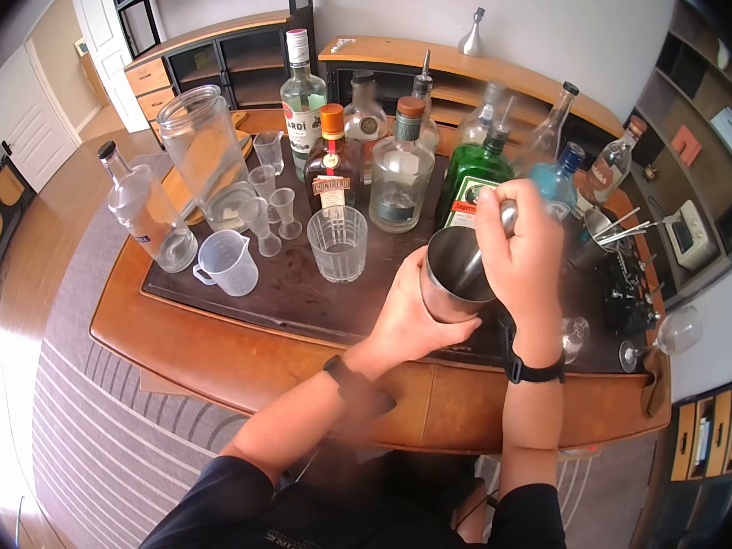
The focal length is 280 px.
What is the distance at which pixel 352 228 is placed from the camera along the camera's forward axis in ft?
1.405

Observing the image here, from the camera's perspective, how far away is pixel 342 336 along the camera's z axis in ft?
1.338

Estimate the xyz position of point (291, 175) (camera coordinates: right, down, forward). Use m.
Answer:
(-0.157, -0.211, 0.563)

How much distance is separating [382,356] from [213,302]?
0.986ft

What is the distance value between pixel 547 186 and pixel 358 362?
369mm

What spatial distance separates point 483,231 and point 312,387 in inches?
9.84

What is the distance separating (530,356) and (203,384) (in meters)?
0.432

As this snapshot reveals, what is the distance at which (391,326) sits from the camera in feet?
0.981

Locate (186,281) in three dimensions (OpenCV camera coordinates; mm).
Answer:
(-324, 11, 440)

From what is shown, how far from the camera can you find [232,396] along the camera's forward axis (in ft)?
1.162

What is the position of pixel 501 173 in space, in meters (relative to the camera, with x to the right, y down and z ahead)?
(0.192, -0.143, 0.353)

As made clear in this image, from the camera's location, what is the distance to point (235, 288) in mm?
420

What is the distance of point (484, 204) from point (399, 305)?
0.142 m

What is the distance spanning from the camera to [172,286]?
1.420ft

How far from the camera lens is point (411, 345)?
0.965ft

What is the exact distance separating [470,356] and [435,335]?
4.96 inches

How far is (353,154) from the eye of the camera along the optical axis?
0.402m

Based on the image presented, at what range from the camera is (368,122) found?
0.426m
